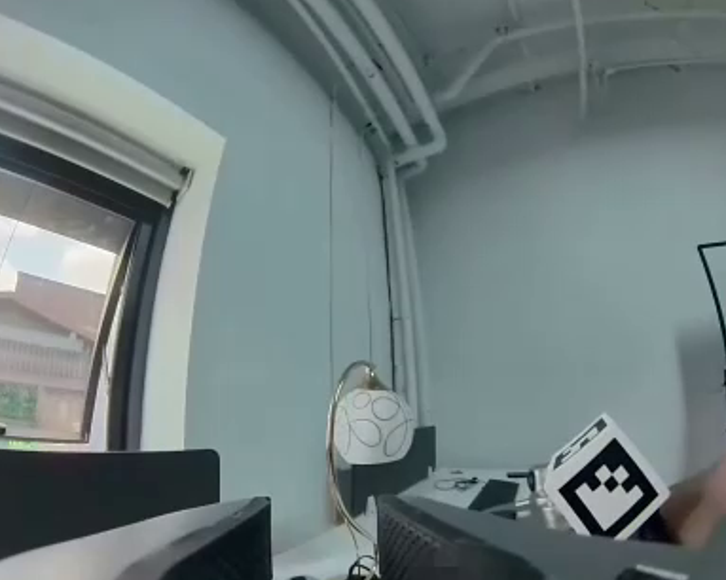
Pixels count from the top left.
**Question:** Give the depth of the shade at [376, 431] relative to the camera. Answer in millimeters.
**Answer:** Maybe 373 millimeters.

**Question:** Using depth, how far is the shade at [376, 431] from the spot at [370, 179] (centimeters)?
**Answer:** It comes to 163.1 centimeters.

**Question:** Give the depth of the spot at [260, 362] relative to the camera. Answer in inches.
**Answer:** It's 25.0 inches away.

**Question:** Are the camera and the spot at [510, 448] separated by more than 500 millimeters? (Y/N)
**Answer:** Y.

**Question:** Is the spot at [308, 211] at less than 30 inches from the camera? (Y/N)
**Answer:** N.

